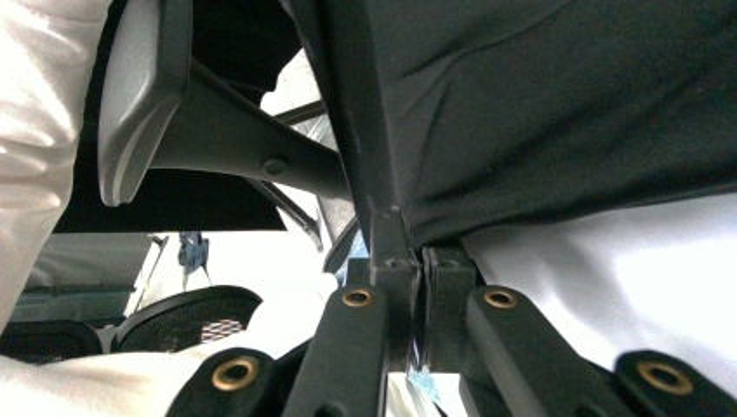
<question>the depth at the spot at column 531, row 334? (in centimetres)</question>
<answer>6.1</answer>
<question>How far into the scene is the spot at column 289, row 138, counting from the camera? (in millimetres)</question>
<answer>351</answer>
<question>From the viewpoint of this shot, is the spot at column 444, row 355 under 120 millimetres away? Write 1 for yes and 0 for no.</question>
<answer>1</answer>
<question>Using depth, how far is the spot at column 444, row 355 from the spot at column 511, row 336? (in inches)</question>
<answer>1.1</answer>
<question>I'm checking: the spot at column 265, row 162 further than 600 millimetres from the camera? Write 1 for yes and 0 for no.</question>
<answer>0</answer>
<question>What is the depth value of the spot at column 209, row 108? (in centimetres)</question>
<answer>29.3</answer>
